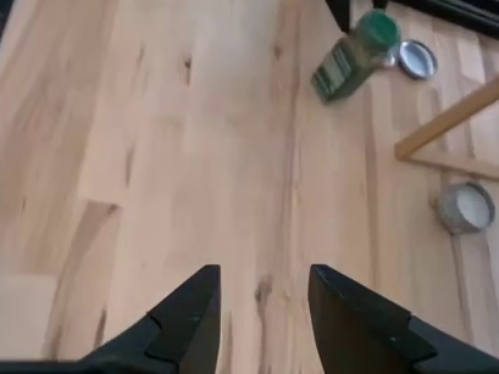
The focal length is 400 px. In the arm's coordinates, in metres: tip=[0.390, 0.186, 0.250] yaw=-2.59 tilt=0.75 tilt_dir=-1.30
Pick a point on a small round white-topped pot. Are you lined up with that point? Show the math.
Small round white-topped pot: at (466, 207)
Where the gripper would land if lowered vertically: (166, 337)
Gap right in the image: about 0.331 m
Gap up in the image: about 0.149 m
Image right, in the arm's axes = (cos(yaw), sin(yaw)) = (cos(-2.59), sin(-2.59)) = (-0.852, -0.524)
Image up, in the arm's axes = (-sin(yaw), cos(yaw)) = (0.524, -0.852)
Move = gap right * image right + gap up * image up = 0.331 * (-0.852, -0.524) + 0.149 * (0.524, -0.852) = (-0.204, -0.300) m
Target = tip + move = (0.390, 0.186) + (-0.204, -0.300) = (0.186, -0.114) m
Distance to move = sqrt((-0.204)^2 + (-0.300)^2) = 0.363 m
Lined up (within 0.02 m)? 0.363 >= 0.02, so no
